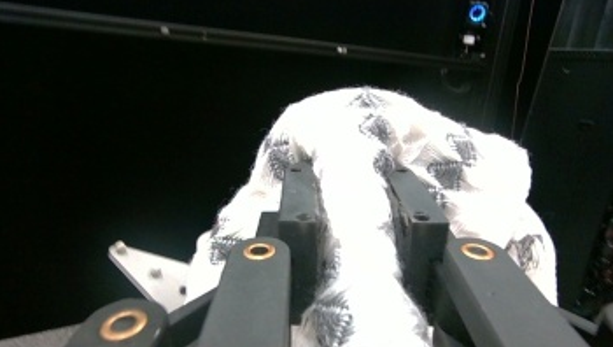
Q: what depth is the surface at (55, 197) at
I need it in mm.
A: 1083
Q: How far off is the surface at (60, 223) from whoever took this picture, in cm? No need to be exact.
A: 111
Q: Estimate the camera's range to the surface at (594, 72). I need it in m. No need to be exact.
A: 1.45
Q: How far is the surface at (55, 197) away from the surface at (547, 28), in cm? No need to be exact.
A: 179
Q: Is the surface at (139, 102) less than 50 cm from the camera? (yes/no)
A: No
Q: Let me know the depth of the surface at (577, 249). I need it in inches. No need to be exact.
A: 62
